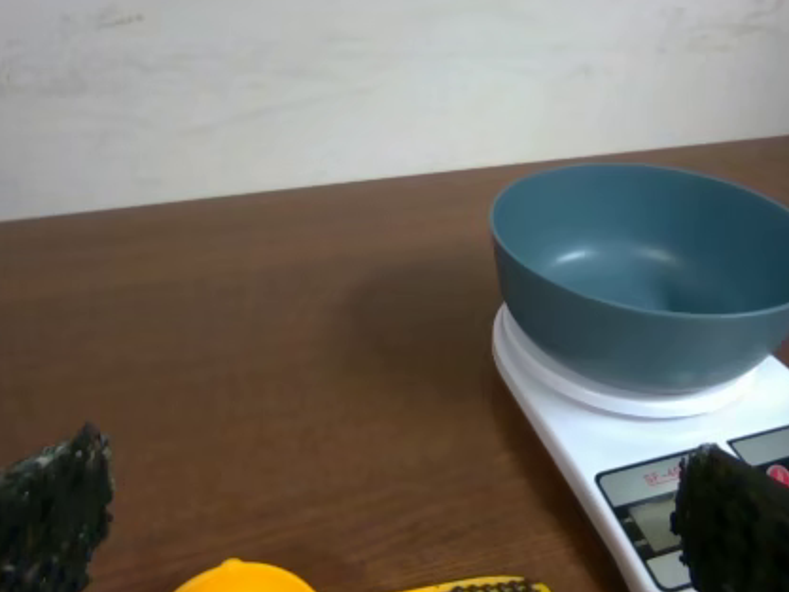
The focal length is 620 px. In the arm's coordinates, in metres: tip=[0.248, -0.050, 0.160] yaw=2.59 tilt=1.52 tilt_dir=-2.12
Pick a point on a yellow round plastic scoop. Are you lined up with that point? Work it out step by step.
Yellow round plastic scoop: pixel (241, 572)
Going straight down, the gripper lands: below the image
Gap right in the image ~ -0.064 m
Gap up in the image ~ 0.075 m
Image right, in the arm's axes = (cos(yaw), sin(yaw)) = (cos(2.59), sin(2.59)) = (-0.852, 0.524)
Image up, in the arm's axes = (-sin(yaw), cos(yaw)) = (-0.524, -0.852)
Move = gap right * image right + gap up * image up = -0.064 * (-0.852, 0.524) + 0.075 * (-0.524, -0.852) = (0.015, -0.097) m
Goal = tip + move = (0.248, -0.050) + (0.015, -0.097) = (0.263, -0.147) m
Distance to move = sqrt(0.015**2 + (-0.097)**2) = 0.098 m
Lined up (within 0.02 m)? 0.098 >= 0.02, so no
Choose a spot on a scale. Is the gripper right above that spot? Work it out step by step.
Scale: pixel (619, 435)
Going straight down, the gripper lands: below the image
Gap right in the image ~ 0.103 m
Gap up in the image ~ 0.155 m
Image right, in the arm's axes = (cos(yaw), sin(yaw)) = (cos(2.59), sin(2.59)) = (-0.852, 0.524)
Image up, in the arm's axes = (-sin(yaw), cos(yaw)) = (-0.524, -0.852)
Move = gap right * image right + gap up * image up = 0.103 * (-0.852, 0.524) + 0.155 * (-0.524, -0.852) = (-0.169, -0.078) m
Goal = tip + move = (0.248, -0.050) + (-0.169, -0.078) = (0.079, -0.128) m
Distance to move = sqrt((-0.169)**2 + (-0.078)**2) = 0.186 m
Lined up (within 0.02 m)? 0.186 >= 0.02, so no
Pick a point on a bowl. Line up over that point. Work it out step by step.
Bowl: pixel (665, 269)
Going straight down, the gripper lands: below the image
Gap right in the image ~ 0.162 m
Gap up in the image ~ 0.270 m
Image right, in the arm's axes = (cos(yaw), sin(yaw)) = (cos(2.59), sin(2.59)) = (-0.852, 0.524)
Image up, in the arm's axes = (-sin(yaw), cos(yaw)) = (-0.524, -0.852)
Move = gap right * image right + gap up * image up = 0.162 * (-0.852, 0.524) + 0.270 * (-0.524, -0.852) = (-0.280, -0.145) m
Goal = tip + move = (0.248, -0.050) + (-0.280, -0.145) = (-0.032, -0.195) m
Distance to move = sqrt((-0.280)**2 + (-0.145)**2) = 0.315 m
Already lined up (within 0.02 m)? 0.315 >= 0.02, so no
